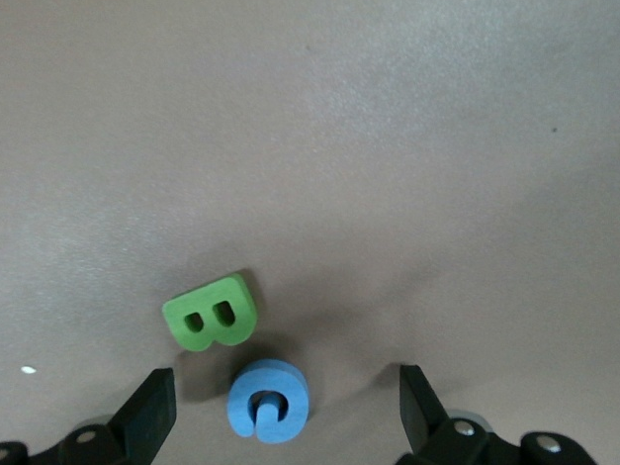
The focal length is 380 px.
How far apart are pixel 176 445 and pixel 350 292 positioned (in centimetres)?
9.8

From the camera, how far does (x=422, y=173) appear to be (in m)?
0.139

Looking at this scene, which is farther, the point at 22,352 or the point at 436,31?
the point at 22,352

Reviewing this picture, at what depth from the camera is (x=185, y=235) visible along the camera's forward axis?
0.477 feet

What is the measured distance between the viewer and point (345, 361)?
0.150 m

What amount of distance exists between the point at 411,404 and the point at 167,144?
126mm

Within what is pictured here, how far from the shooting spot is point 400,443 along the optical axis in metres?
0.154

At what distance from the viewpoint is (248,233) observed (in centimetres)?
14.5

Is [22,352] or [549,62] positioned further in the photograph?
[22,352]

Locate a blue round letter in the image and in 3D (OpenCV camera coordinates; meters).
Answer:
[267, 400], at (-0.016, 0.065, 0.147)

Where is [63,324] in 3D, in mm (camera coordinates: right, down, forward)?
(-98, 37, 152)

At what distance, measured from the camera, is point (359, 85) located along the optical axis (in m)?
0.136

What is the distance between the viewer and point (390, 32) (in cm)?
13.3

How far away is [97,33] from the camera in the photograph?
0.447 feet

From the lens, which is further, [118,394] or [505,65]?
[118,394]

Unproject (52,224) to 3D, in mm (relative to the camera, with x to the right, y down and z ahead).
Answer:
(-99, -3, 147)

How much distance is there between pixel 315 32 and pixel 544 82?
0.083 m

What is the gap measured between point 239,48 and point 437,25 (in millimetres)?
70
